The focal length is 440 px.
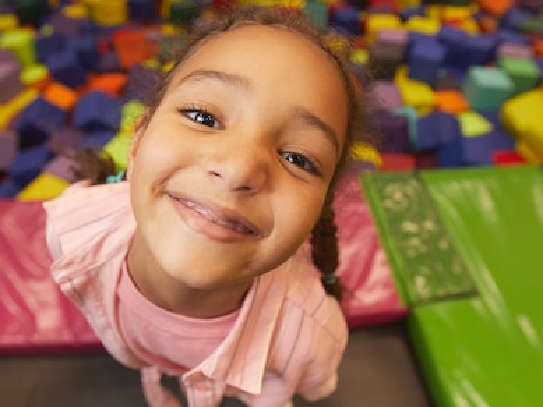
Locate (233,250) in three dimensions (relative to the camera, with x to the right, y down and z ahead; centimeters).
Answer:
(-4, 5, 51)

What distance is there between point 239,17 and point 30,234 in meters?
0.99

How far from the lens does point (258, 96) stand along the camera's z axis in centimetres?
55

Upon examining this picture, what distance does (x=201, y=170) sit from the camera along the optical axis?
526 millimetres

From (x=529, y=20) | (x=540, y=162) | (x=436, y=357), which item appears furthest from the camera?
(x=529, y=20)

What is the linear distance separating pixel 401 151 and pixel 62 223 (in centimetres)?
161

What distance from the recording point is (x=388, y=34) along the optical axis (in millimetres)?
2479

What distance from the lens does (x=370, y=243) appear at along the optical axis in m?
1.37

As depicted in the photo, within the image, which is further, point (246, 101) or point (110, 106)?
point (110, 106)

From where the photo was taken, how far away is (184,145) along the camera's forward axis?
54 centimetres

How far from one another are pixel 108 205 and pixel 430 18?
2.85 m

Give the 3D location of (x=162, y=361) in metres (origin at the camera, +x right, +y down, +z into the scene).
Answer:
(-0.22, 0.32, 0.90)

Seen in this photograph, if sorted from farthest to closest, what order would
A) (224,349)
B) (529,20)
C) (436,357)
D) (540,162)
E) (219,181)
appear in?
(529,20) > (540,162) > (436,357) > (224,349) > (219,181)

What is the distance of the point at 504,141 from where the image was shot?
2112 millimetres

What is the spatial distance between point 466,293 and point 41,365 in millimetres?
1162

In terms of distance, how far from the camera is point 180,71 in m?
0.66

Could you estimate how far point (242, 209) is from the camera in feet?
1.67

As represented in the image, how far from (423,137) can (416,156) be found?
127 mm

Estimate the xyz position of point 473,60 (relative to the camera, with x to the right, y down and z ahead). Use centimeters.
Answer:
(119, -85, 258)

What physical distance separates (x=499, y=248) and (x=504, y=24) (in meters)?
2.37

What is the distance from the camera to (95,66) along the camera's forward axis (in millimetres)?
2481

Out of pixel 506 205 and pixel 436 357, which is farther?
pixel 506 205

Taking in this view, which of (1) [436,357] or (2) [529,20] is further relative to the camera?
(2) [529,20]
